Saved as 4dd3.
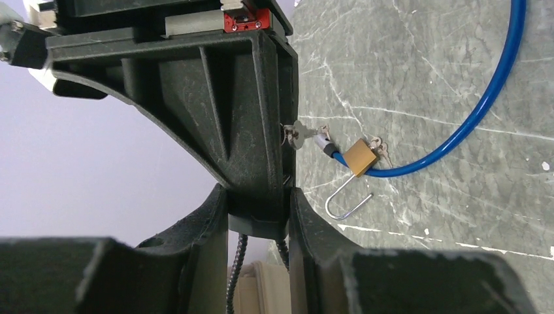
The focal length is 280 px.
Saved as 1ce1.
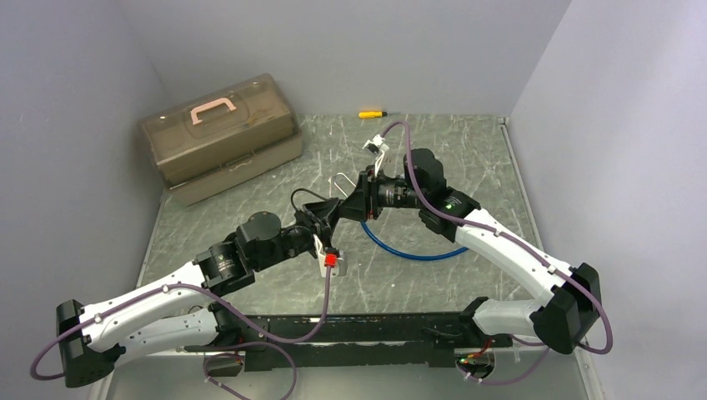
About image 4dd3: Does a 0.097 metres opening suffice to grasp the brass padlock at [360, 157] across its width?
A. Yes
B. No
A
